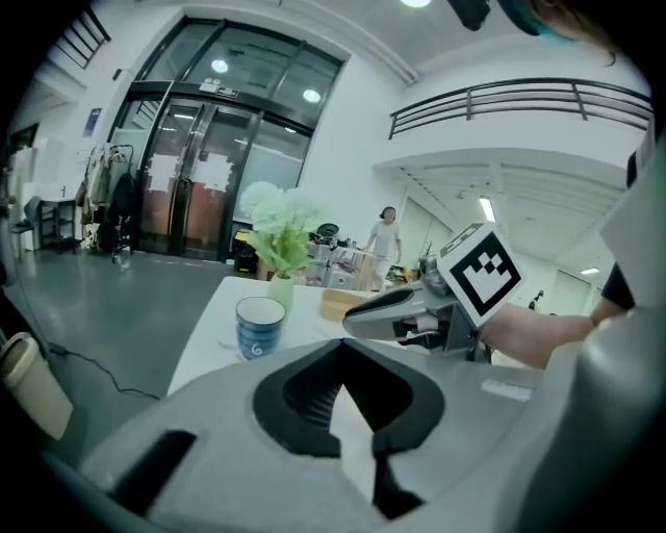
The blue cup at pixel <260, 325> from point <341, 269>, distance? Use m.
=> Around 1.732 m, point to point.
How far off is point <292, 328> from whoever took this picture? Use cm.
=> I'd estimate 34.1 cm.
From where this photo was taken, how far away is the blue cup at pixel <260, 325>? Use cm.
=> 19.6 cm.
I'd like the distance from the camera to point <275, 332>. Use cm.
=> Close to 20.8 cm.
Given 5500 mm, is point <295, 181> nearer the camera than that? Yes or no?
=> Yes.
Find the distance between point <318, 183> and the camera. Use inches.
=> Maybe 95.7 in.
